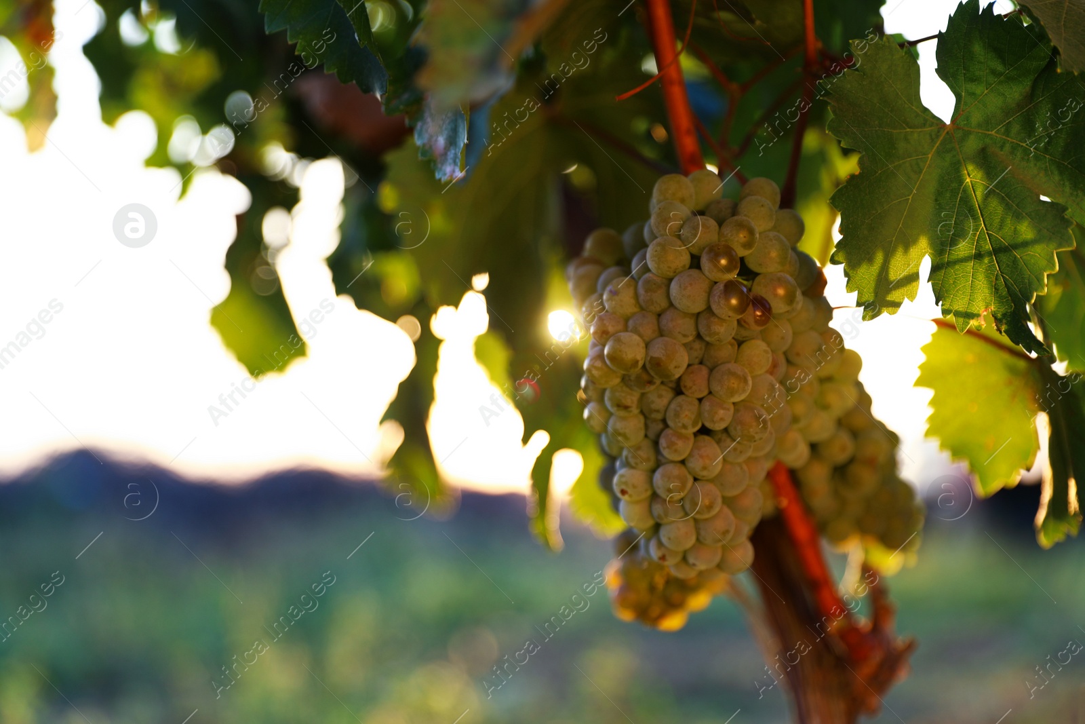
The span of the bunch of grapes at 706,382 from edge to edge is 9.0 cm.
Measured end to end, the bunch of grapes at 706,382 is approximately 14.5 cm.
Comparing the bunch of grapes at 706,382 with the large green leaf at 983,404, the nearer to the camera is the bunch of grapes.
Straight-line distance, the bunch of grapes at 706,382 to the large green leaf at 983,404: 13.1 cm.
